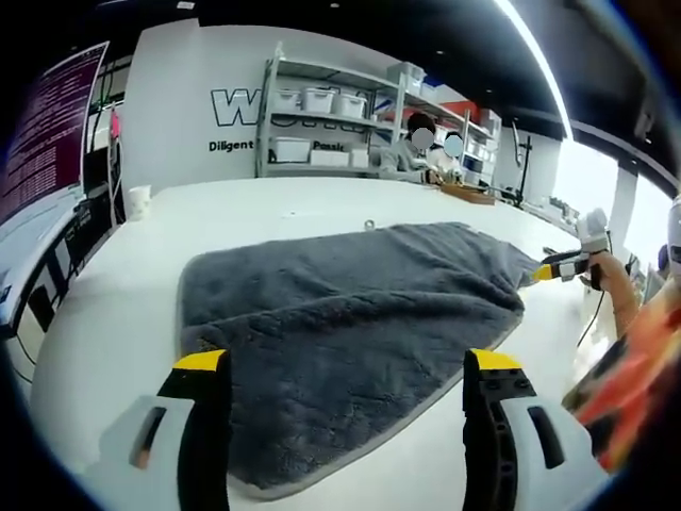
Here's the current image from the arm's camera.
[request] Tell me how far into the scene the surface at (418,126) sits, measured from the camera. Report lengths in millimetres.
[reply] About 1452 mm.
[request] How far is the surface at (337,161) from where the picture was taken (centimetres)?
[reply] About 249.0 cm.
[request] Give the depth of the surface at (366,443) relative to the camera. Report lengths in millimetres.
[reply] About 114 mm.
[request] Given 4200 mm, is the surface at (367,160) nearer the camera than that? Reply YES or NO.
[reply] YES.
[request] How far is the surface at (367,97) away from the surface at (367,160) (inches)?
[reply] About 40.2 in.
